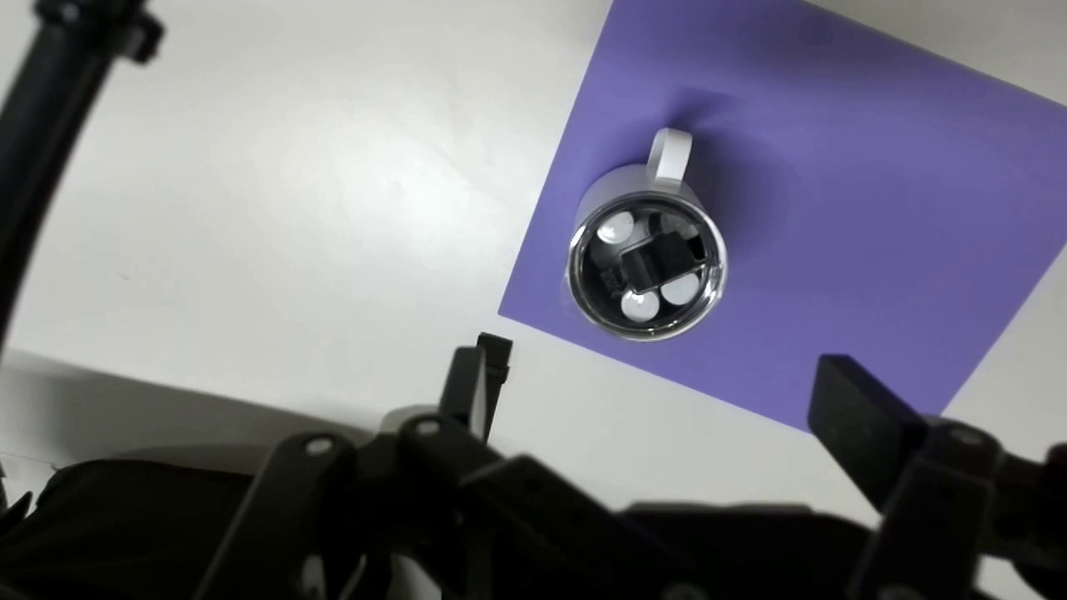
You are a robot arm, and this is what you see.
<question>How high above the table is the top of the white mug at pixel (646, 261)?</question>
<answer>~10.1 cm</answer>
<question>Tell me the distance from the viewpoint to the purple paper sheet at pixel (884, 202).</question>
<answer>~40.1 cm</answer>
